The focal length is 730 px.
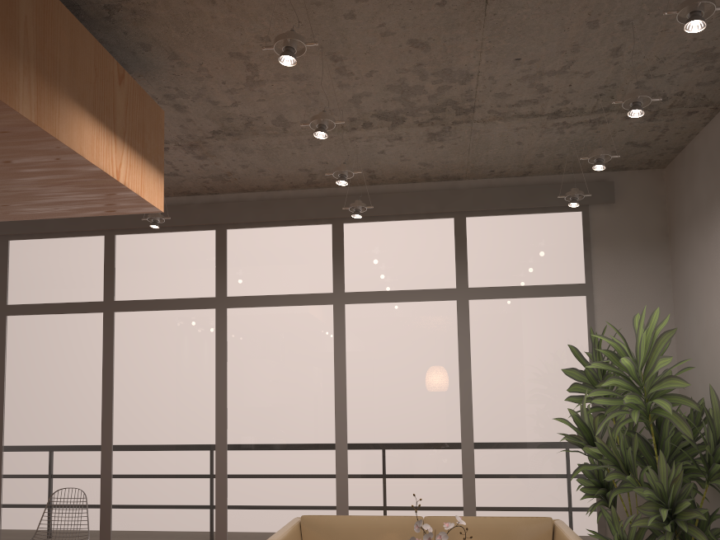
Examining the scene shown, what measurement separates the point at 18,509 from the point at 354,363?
320cm

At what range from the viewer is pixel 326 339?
6048 mm

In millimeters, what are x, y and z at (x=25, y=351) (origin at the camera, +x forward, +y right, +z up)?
(6318, -2975, -722)

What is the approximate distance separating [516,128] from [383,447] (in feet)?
8.72

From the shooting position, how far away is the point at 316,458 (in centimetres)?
588

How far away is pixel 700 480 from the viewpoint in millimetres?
4886

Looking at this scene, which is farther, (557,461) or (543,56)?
(557,461)

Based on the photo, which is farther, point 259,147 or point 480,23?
point 259,147

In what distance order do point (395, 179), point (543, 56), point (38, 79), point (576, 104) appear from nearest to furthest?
point (38, 79) < point (543, 56) < point (576, 104) < point (395, 179)

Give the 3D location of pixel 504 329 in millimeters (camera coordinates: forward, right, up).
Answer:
(5906, 1163, -483)

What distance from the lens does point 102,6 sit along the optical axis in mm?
3418

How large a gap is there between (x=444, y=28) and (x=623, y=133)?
2075 millimetres

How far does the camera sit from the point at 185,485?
5954mm

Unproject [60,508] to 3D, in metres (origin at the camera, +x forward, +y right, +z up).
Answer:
(6.03, -2.58, -2.05)

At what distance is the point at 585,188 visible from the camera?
600cm

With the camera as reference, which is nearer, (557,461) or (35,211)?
(35,211)

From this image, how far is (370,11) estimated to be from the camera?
3551 millimetres

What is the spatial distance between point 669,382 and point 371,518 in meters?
1.97

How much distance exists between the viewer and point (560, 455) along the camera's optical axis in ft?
18.6

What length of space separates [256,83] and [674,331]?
9.09 ft

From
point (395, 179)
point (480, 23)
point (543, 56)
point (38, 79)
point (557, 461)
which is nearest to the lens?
point (38, 79)

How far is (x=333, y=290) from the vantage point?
20.0ft

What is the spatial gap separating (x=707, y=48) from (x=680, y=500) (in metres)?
2.42
